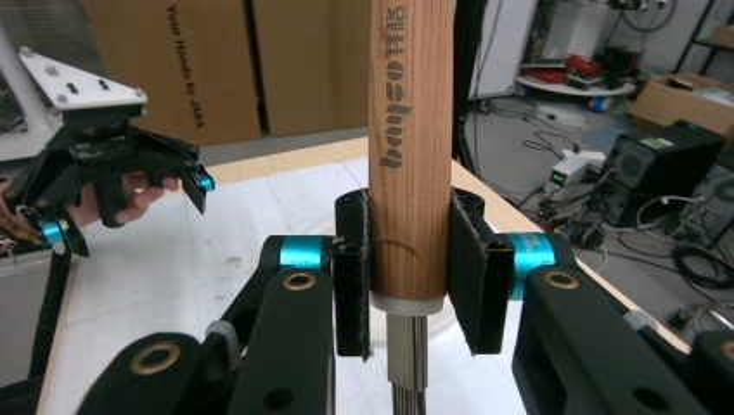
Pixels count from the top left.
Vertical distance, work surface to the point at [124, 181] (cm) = 12.0
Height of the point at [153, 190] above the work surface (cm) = 11.1
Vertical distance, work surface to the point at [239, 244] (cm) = 0.0
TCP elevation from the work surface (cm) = 24.7
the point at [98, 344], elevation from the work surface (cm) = 0.0
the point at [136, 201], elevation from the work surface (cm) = 10.2
